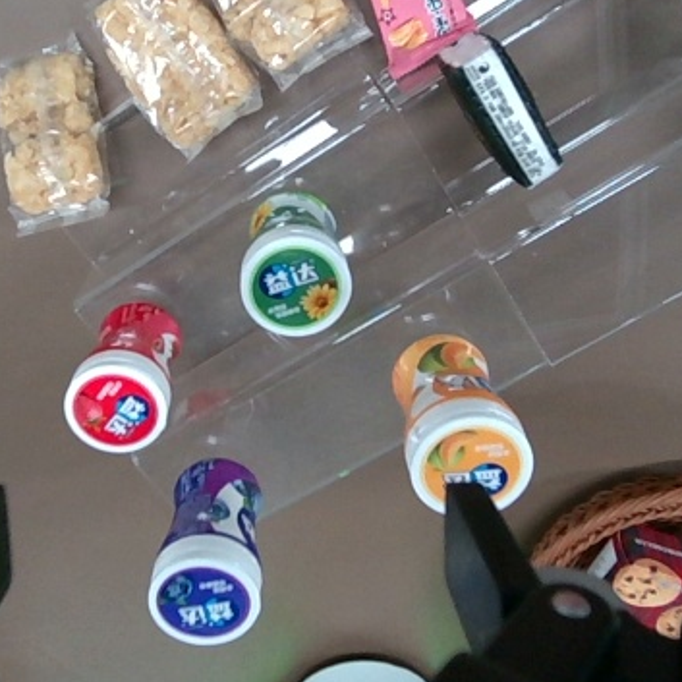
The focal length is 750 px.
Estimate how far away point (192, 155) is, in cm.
47.5
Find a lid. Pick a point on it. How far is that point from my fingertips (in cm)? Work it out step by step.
Where the fingertips would meet: at (234, 490), depth ≈ 15.5 cm
Lid: at (114, 406), depth ≈ 39.5 cm
Forward = object depth - fingertip depth = 39.5 - 15.5 = 24.0 cm
Right of the fingertips ≈ -7.8 cm
Down from the fingertips ≈ 3.8 cm
Straight-line distance = √(forward² + right² + down²) = √(24.0² + (-7.8)² + 3.8²) = 25.5 cm
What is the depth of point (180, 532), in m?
0.375
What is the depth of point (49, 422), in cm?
59.7
